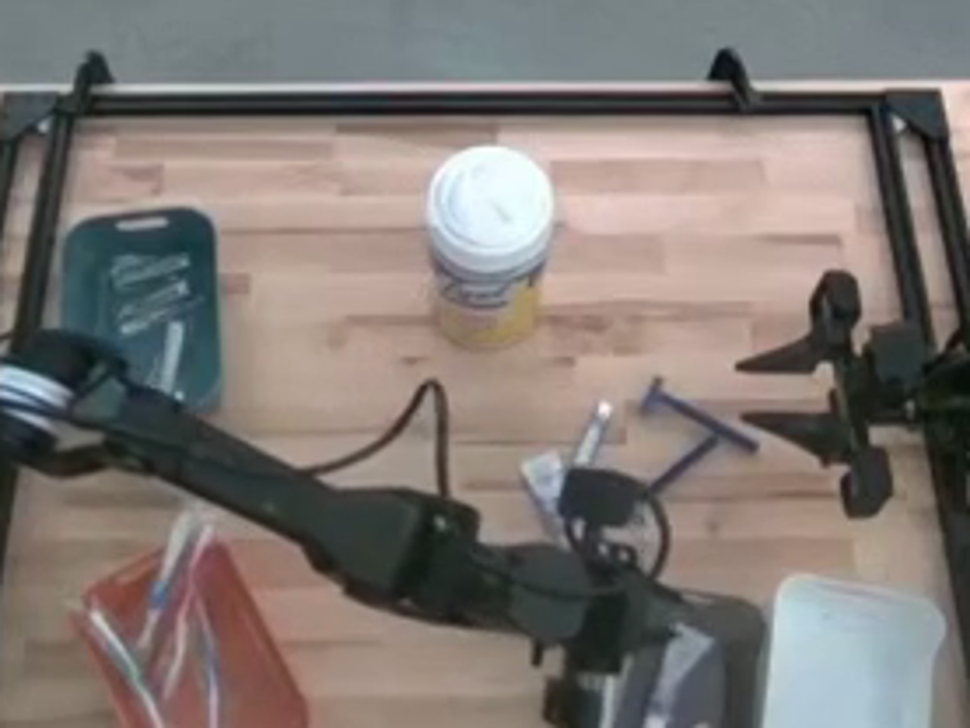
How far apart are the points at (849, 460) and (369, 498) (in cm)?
37.6
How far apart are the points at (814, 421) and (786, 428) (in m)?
0.022
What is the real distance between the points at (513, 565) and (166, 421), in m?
0.232
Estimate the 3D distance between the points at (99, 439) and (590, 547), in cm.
32.2
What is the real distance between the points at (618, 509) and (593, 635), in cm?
9.8
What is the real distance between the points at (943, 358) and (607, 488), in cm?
29.1
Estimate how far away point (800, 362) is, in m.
0.893
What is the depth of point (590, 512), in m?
0.802
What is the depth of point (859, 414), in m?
0.853
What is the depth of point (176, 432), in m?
0.691
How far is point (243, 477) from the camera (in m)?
0.706
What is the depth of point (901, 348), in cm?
80.7
